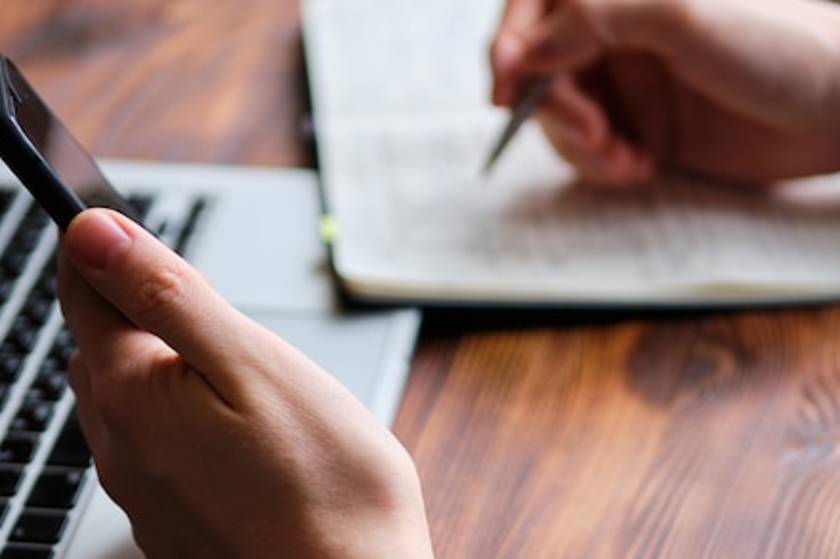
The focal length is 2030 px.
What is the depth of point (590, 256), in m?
0.783
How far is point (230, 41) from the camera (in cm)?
96.6
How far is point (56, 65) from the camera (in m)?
0.944
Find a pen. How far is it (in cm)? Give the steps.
Location: (520, 115)
Opposite edges: (483, 174), (545, 75)
Apparent span = √((545 − 483)² + (174 − 75)²) = 117 px
Physical span ≈ 4.8 cm
Depth = focal length × physical span ÷ apparent span = 2030 × 4.8 ÷ 117 = 83.3 cm
